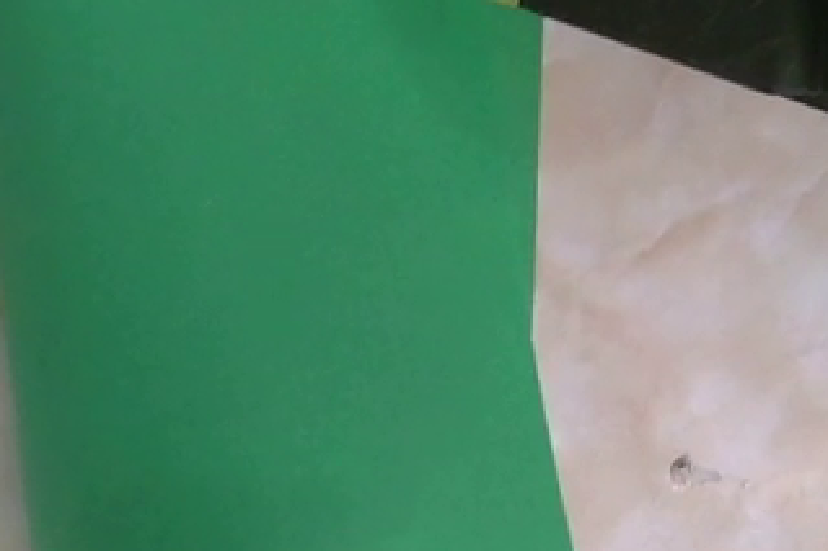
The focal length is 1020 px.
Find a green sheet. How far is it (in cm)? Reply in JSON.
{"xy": [265, 135], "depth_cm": 15.8}
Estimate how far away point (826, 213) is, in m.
0.207
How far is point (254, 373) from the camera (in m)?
0.162
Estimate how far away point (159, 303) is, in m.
0.156
